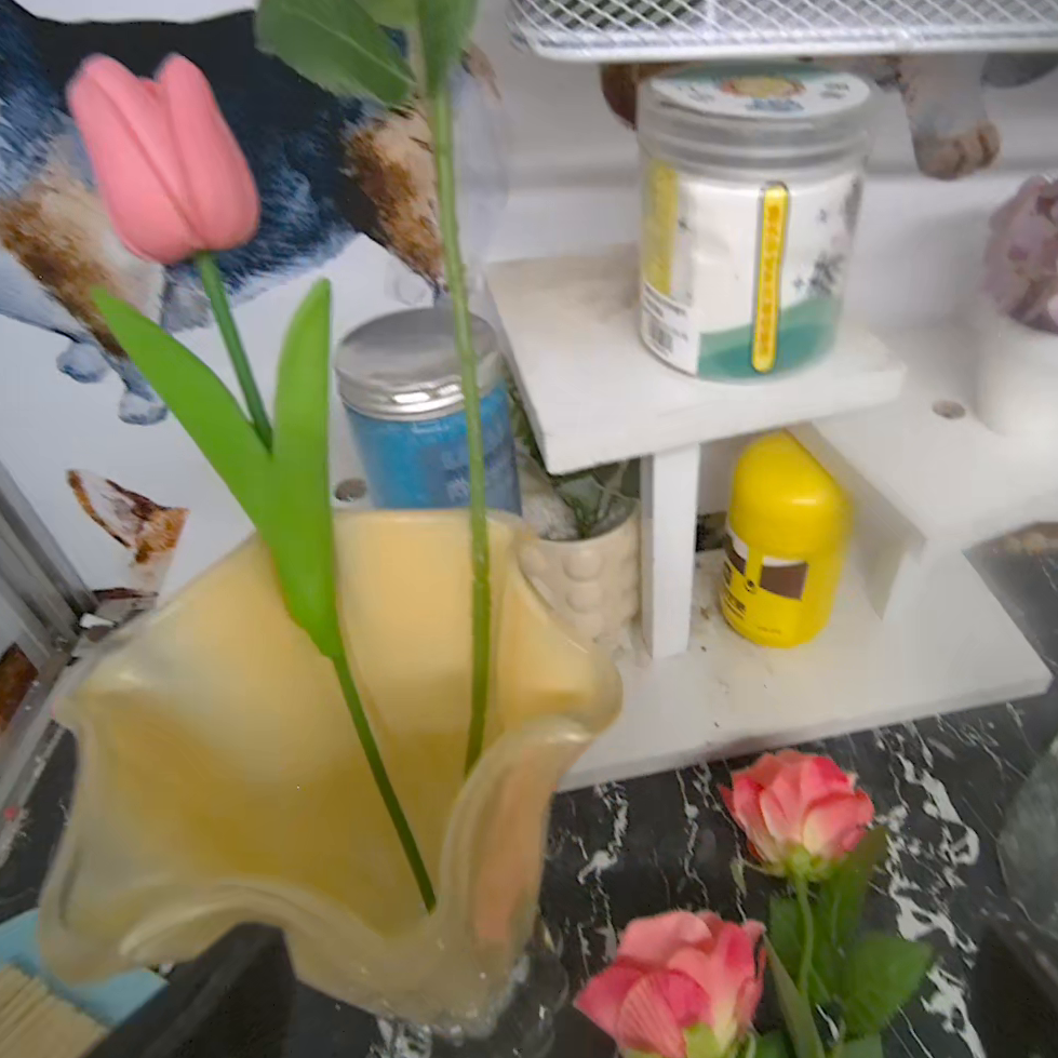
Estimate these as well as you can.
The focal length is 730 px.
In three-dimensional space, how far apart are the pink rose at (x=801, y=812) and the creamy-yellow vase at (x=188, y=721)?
0.26 meters
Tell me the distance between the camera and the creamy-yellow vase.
0.21 meters
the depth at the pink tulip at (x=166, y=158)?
0.18 meters
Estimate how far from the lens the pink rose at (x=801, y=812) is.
0.35 meters
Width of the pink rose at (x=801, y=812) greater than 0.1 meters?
no
